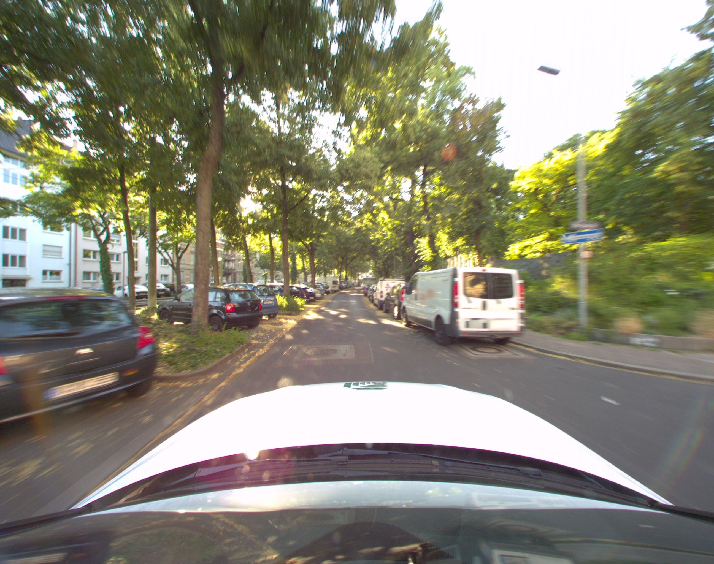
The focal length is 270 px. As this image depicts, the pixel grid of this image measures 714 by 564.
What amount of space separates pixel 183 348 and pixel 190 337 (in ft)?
7.48

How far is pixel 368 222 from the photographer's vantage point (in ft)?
50.0

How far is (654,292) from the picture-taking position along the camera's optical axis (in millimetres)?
7750

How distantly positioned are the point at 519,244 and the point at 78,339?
117ft

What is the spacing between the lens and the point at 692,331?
6004mm

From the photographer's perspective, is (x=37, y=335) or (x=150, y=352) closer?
(x=37, y=335)

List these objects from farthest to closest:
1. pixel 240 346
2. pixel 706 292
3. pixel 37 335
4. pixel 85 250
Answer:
pixel 85 250, pixel 706 292, pixel 240 346, pixel 37 335

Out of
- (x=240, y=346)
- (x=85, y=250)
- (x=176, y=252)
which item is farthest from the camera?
(x=85, y=250)

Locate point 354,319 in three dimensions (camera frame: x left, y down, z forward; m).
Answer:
(0.34, 1.73, 12.07)

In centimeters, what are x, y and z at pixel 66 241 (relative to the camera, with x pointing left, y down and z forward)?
(3529, -458, 3189)

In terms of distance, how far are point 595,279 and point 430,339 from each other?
6.23 meters

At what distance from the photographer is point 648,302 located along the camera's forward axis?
7688 millimetres

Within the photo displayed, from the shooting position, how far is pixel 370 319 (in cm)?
1190

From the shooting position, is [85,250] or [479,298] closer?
[479,298]

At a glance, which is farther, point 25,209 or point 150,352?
point 25,209

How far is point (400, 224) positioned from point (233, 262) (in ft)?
202

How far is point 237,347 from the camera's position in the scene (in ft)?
20.1

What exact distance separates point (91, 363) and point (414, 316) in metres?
7.37

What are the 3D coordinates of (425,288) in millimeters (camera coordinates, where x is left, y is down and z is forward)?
(-1870, 237, 7842)

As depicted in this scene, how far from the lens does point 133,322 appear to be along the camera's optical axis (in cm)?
363

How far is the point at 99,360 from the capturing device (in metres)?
3.07

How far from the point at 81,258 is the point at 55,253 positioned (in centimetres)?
279

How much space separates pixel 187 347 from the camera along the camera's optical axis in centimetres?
484
